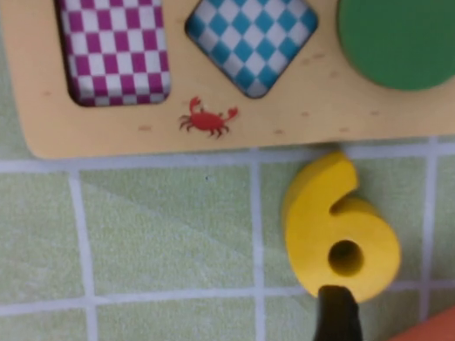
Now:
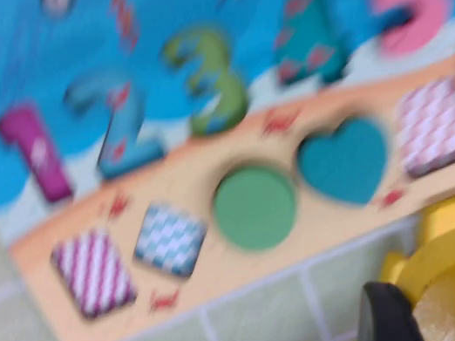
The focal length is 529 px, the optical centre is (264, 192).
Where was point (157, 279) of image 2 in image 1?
[209, 80]
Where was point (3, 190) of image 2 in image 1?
out of view
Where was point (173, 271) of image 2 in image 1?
[239, 79]
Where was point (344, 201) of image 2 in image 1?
out of view
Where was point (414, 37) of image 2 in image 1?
out of view
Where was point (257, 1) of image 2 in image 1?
out of view
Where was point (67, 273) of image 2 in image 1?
[71, 8]
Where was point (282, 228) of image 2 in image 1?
[448, 63]
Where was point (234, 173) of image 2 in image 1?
out of view
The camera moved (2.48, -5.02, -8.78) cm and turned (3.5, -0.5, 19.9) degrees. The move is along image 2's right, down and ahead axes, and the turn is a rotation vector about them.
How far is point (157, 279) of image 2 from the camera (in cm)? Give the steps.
Same point in image 1: (209, 80)
Lens distortion: small
Without the rotation = (209, 80) rotated by (-3.5, 0.5, -19.9) degrees = (185, 137)
Shift in y = 137 - 279 = -142 px
Pixels from centre = 137 - 192 = -55 px
Depth = (focal length · move down - pixels from centre · move ahead) / shift = (529 · (-5.02) - (-55) · (-8.78)) / (-142) = (-2655.58 - 482.9) / (-142) = -3138.48 / (-142) = 22.1 cm
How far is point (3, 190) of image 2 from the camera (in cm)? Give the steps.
Same point in image 1: out of view, so can't triangulate
Depth ≈ 20.4 cm
